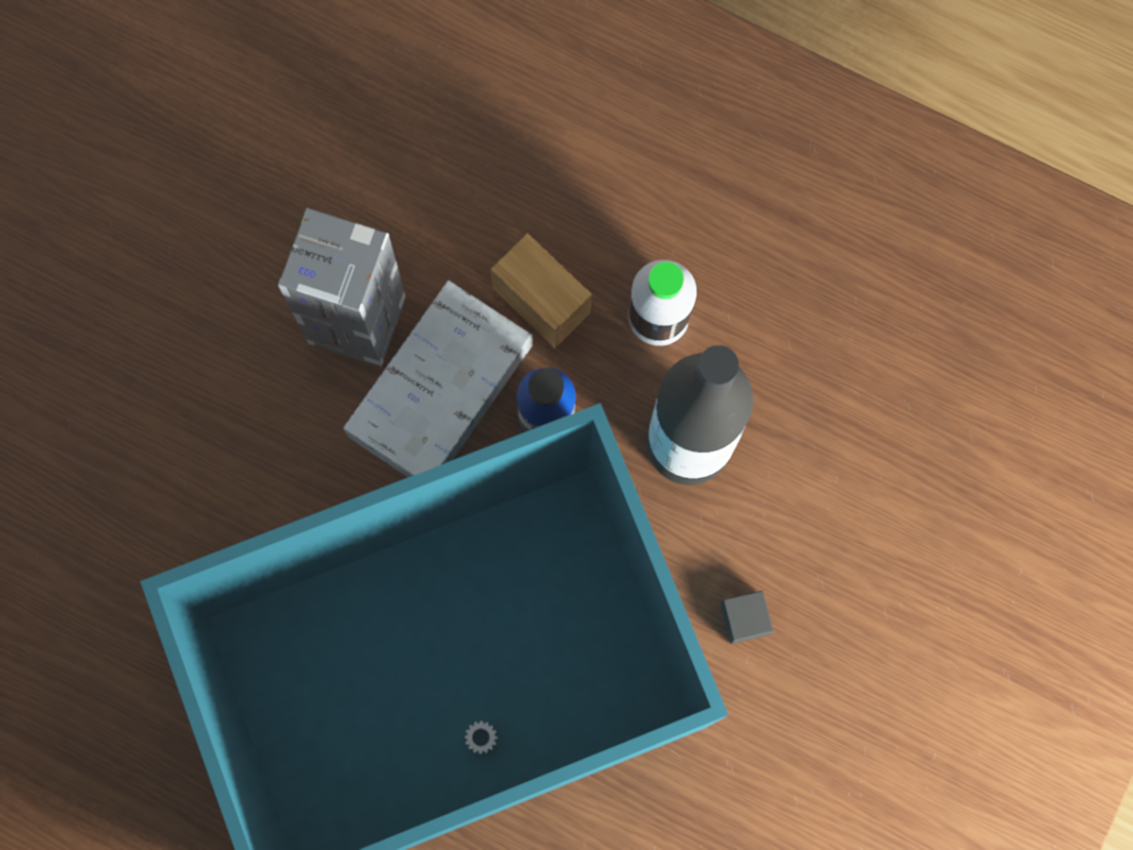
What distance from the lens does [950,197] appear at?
1.72m

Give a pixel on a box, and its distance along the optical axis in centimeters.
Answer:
(439, 383), 164.2 centimeters

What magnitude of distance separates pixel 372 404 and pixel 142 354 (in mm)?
224

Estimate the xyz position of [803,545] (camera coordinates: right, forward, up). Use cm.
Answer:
(21.2, 165.6, -10.7)

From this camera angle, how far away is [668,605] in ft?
4.68

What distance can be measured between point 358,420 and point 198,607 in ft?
0.70

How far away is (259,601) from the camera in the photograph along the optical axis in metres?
1.64

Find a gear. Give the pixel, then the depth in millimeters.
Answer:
(474, 730), 1600 millimeters

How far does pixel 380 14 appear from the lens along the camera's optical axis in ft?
5.76

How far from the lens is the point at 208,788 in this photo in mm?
1607

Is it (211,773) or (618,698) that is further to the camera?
(618,698)

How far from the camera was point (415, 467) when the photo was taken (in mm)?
1626

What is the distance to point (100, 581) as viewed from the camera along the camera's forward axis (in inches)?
64.69

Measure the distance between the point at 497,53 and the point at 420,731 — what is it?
24.93 inches

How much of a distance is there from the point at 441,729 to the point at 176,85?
2.127 ft

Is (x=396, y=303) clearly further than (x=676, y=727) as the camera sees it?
Yes

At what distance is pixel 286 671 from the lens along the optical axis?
1625mm

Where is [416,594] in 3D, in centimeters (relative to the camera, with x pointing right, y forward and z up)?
(-13.2, 164.0, -15.0)
